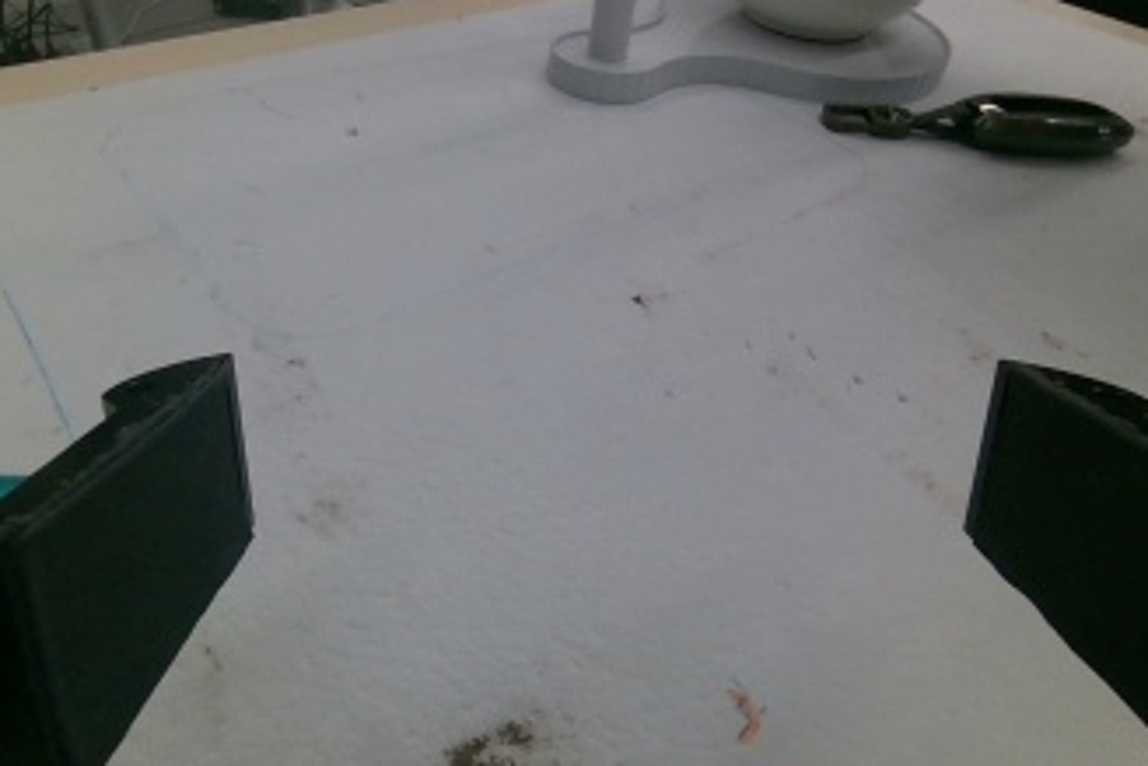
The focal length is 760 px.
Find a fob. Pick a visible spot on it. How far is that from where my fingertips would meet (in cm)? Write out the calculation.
Where the fingertips would meet: at (597, 397), depth ≈ 11.4 cm
Fob: at (1020, 124), depth ≈ 37.2 cm
Forward = object depth − fingertip depth = 37.2 − 11.4 = 25.8 cm
Right of the fingertips ≈ 23.1 cm
Down from the fingertips ≈ -11.7 cm
Straight-line distance = √(forward² + right² + down²) = √(25.8² + 23.1² + (-11.7)²) = 36.6 cm
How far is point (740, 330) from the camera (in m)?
0.263
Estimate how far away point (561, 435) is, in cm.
21.8
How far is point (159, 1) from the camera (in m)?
2.006
